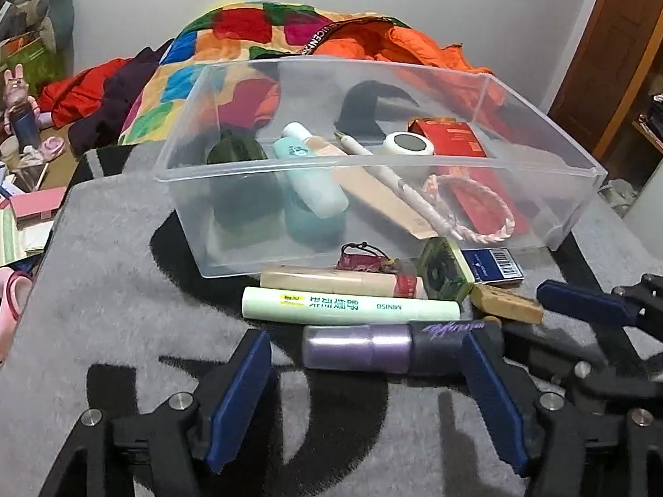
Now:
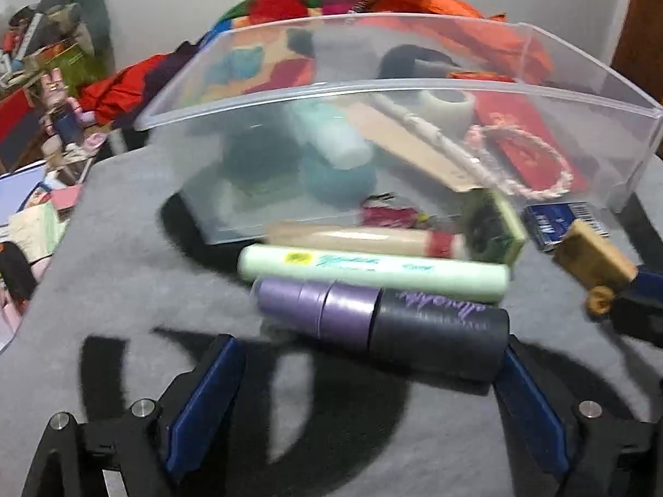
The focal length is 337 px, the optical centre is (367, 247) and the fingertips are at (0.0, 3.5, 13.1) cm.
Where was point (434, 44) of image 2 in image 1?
[395, 78]
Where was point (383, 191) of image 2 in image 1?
[356, 238]
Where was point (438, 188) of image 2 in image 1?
[401, 233]
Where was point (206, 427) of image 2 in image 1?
[243, 418]
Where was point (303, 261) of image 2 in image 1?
[296, 301]
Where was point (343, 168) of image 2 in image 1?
[323, 217]
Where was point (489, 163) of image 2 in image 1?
[444, 210]
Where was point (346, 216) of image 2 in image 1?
[322, 257]
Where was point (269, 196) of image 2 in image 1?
[255, 236]
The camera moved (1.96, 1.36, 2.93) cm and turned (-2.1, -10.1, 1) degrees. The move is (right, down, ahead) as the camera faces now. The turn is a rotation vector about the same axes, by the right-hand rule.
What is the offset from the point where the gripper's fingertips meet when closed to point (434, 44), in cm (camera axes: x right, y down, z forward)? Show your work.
In image 1: (395, 78)
Lens distortion: too large to triangulate
Estimated depth ≈ 23.0 cm
Right of the camera ≈ 5.4 cm
Down from the camera ≈ -16.3 cm
From the fingertips = (right, down, depth) - fingertips = (5.4, -16.3, 23.0) - (0.0, 3.5, 13.1) = (5.4, -19.8, 9.9) cm
Between the fingers? no
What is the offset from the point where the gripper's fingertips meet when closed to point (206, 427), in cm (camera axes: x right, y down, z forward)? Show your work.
In image 1: (243, 418)
Lens distortion: too large to triangulate
Estimated depth ≈ 7.5 cm
Right of the camera ≈ -4.4 cm
Down from the camera ≈ 4.9 cm
From the fingertips = (right, down, depth) - fingertips = (-4.4, 4.9, 7.5) - (0.0, 3.5, 13.1) = (-4.4, 1.4, -5.6) cm
Between the fingers? no
